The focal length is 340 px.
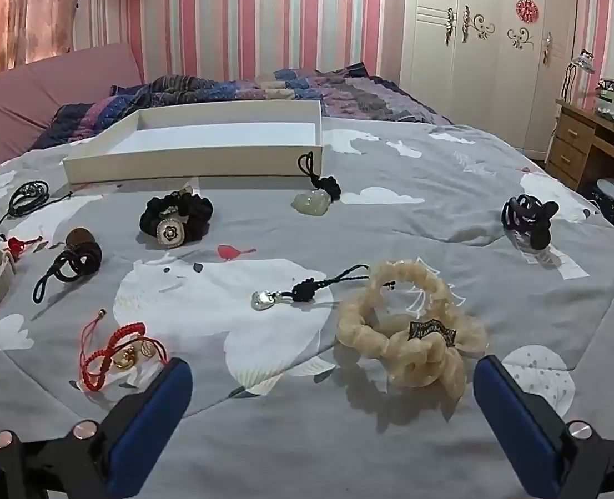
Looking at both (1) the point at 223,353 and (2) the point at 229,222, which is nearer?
(1) the point at 223,353

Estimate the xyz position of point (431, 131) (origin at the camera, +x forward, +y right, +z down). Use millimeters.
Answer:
(517, 204, -197)

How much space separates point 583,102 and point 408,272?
3127 mm

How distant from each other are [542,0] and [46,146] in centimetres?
348.5

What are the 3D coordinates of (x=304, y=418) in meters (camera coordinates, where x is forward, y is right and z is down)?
(0.146, -0.002, 0.079)

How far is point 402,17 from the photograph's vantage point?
1.970 metres

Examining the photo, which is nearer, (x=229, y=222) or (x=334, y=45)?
(x=229, y=222)

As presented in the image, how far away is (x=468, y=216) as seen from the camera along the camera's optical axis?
29.6 cm

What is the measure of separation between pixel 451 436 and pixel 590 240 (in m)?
0.285

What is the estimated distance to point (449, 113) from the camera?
234.0 cm

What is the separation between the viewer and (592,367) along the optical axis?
153 millimetres

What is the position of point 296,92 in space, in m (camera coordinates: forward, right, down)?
(1.772, -0.068, -0.877)

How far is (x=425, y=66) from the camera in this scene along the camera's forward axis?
2138 millimetres

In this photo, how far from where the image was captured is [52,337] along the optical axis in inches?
6.85

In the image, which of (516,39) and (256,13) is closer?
(516,39)

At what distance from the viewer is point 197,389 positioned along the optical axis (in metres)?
0.157

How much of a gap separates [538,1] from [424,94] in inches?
53.87

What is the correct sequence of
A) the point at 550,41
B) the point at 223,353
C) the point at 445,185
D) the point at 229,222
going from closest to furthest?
the point at 223,353
the point at 229,222
the point at 445,185
the point at 550,41

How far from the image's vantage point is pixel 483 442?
5.06 inches

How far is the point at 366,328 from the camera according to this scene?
16.3 cm

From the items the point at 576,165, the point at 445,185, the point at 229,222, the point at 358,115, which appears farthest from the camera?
the point at 576,165

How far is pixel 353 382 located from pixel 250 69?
119.89 inches

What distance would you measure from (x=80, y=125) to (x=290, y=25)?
75.68 inches
